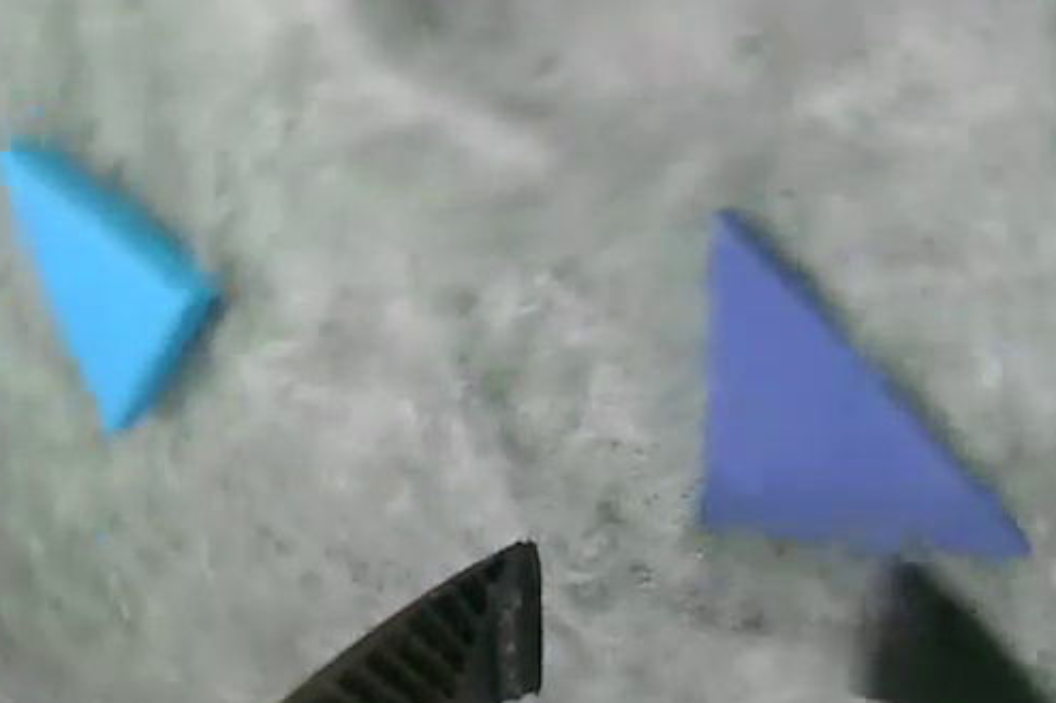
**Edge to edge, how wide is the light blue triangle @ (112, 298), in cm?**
2.1 centimetres

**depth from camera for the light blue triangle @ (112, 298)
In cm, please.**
14.4 centimetres

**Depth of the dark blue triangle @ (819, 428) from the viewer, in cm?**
14.3 centimetres

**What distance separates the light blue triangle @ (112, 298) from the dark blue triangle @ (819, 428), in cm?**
10.6 centimetres

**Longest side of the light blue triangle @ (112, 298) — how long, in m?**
0.038 metres

